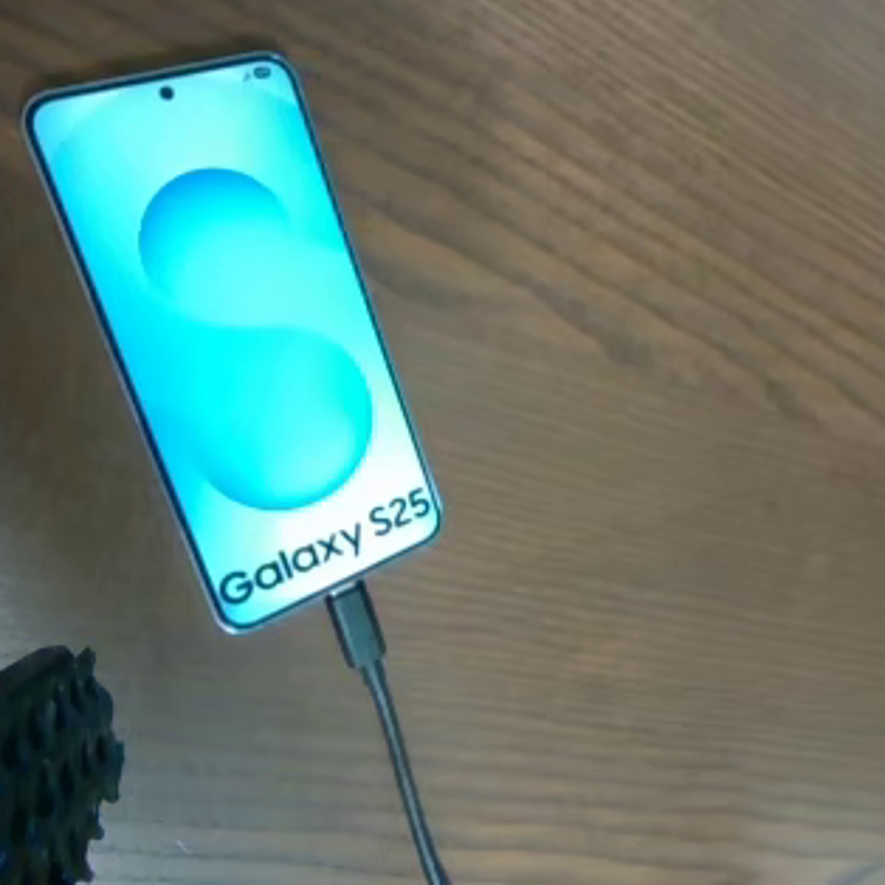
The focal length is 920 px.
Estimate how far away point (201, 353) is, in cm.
23.9
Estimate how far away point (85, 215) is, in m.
0.225
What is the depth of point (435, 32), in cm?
28.7
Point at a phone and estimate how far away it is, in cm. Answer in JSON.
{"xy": [173, 150], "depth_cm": 23.5}
